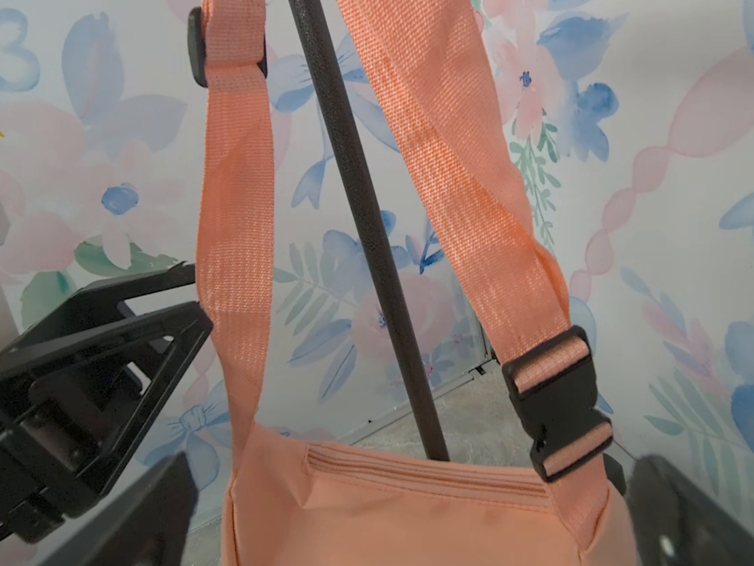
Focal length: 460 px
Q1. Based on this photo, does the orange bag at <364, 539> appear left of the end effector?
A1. yes

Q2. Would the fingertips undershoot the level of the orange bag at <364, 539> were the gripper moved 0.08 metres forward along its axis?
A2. yes

